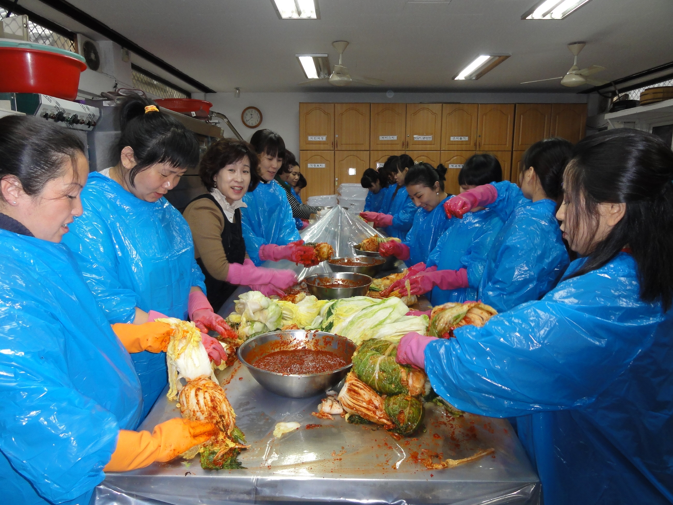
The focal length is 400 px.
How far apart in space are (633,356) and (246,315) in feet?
4.93

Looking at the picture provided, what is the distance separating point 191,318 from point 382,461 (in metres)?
1.24

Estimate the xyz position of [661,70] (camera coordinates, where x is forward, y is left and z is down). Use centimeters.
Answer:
(713, -576, -322)

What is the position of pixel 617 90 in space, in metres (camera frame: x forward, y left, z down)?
(8.12, -5.67, -3.26)

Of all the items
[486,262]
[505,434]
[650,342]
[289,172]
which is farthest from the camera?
[289,172]

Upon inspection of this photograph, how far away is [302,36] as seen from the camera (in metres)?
5.41

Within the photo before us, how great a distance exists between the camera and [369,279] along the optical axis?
8.29 ft

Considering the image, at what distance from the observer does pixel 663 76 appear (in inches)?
285

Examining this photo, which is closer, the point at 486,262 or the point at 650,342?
the point at 650,342

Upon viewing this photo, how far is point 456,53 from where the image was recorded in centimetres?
617

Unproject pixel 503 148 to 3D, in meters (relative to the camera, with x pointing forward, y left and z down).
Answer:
(8.87, -3.66, -2.28)

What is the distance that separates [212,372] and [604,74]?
904 centimetres

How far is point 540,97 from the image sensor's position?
365 inches

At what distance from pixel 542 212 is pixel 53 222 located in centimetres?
180

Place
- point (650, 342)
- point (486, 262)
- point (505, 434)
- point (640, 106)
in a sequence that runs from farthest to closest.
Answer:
point (640, 106), point (486, 262), point (505, 434), point (650, 342)

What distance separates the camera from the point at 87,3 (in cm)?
440

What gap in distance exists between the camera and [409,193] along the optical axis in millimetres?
3621

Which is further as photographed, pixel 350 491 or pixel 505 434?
pixel 505 434

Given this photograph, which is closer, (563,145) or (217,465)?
(217,465)

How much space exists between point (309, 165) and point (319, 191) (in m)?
0.62

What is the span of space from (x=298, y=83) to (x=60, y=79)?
475cm

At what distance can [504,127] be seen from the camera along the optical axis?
8789 millimetres

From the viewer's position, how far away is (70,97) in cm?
287
